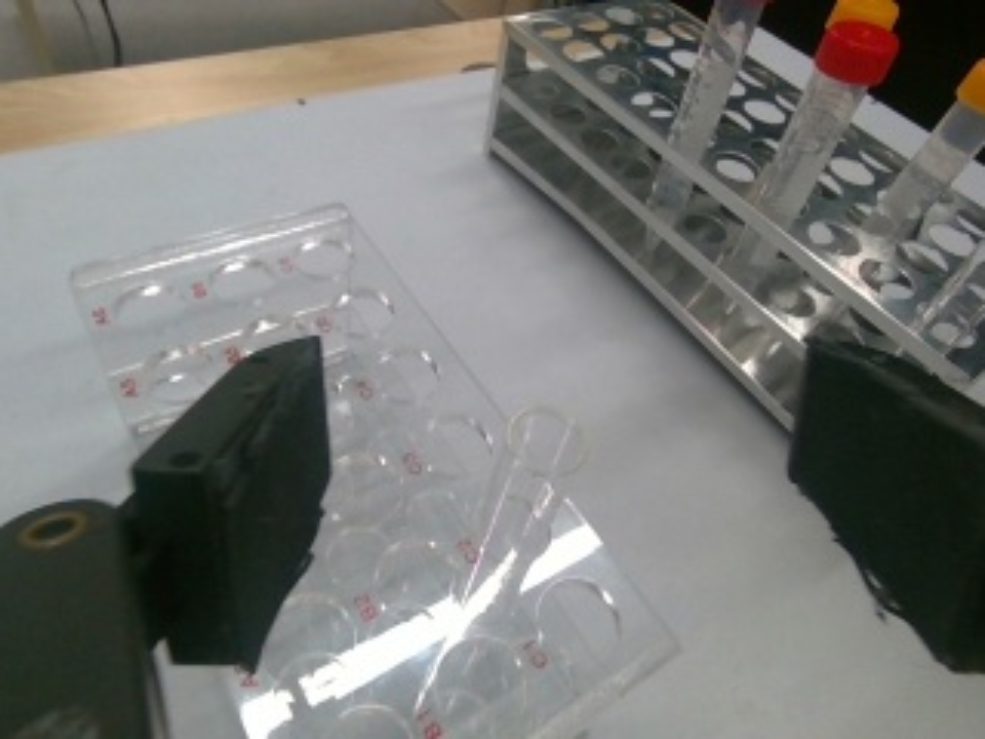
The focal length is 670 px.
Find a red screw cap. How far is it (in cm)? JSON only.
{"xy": [857, 47], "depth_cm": 19.3}
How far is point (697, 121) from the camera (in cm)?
25.7
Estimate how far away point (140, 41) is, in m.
1.73
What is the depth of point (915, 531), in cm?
7.5
